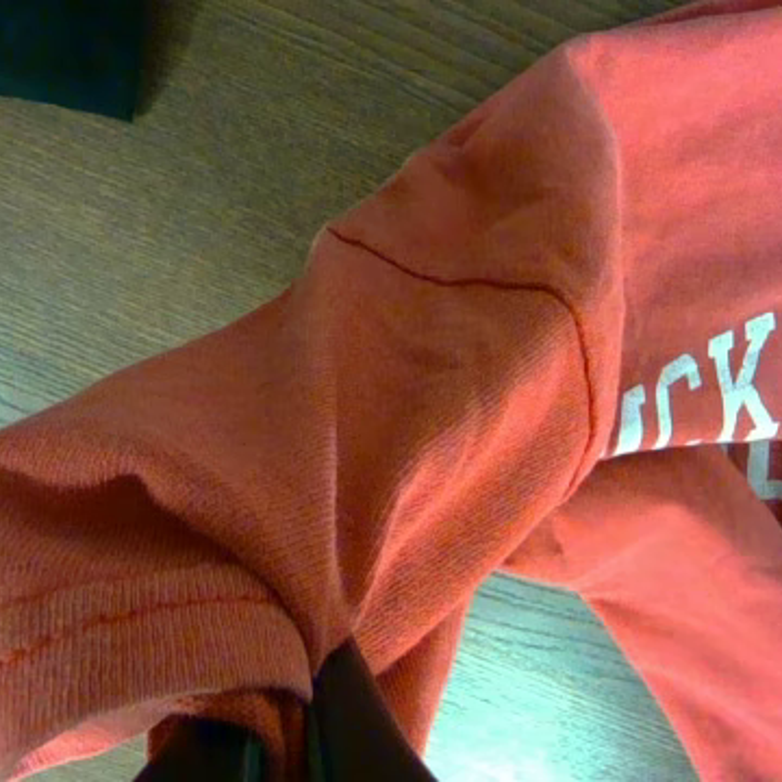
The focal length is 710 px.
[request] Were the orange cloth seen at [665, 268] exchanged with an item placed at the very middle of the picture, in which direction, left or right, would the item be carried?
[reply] right
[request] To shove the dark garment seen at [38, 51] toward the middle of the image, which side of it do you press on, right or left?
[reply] left
